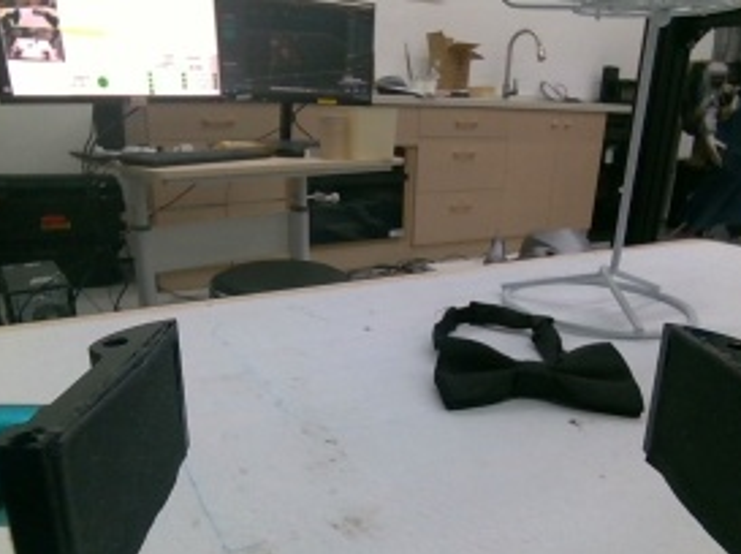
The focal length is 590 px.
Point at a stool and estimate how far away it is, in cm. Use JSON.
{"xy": [256, 278], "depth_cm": 130.0}
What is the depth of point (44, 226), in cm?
236.9
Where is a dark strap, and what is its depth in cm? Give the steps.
Position in the image: (579, 378)
Edge pixels: (437, 354), (622, 360)
Apparent span = sqrt((622 - 437)^2 + (360 - 354)^2) = 185 px
Actual span ≈ 9.5 cm
Distance from the camera = focal length * actual span / apparent span = 590 * 9.5 / 185 = 30.3 cm
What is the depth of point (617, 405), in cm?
28.1
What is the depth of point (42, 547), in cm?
6.2
